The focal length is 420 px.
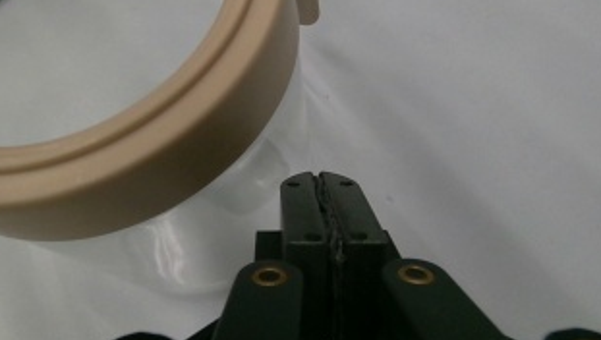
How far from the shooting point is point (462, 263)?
0.138 metres

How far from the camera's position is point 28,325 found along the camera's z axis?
0.138 meters

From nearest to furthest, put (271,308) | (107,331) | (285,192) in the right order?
1. (271,308)
2. (285,192)
3. (107,331)

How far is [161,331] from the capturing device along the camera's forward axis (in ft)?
0.442

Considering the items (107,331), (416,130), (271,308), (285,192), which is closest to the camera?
(271,308)

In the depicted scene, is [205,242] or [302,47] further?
[302,47]

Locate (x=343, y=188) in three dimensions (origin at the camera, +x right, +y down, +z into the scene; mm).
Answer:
(10, 4, 99)

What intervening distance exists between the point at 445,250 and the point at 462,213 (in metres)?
0.015

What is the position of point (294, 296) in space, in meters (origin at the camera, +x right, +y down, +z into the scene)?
(-0.001, 0.019, 0.064)

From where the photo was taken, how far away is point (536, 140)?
154mm

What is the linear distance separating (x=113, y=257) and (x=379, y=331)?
10.8 centimetres

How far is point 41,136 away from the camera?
6.66 inches

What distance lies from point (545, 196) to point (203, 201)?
0.116 m

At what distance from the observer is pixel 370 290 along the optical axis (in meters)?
0.075

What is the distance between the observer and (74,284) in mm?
143

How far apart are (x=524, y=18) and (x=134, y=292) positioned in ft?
0.607

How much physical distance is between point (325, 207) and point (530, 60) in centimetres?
12.3

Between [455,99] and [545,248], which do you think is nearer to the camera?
[545,248]

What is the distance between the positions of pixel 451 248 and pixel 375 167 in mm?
37

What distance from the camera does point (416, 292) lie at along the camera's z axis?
65 mm

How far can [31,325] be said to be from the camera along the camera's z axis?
138mm

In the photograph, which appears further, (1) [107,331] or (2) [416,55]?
(2) [416,55]

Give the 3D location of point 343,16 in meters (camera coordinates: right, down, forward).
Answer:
(0.018, -0.067, 0.184)
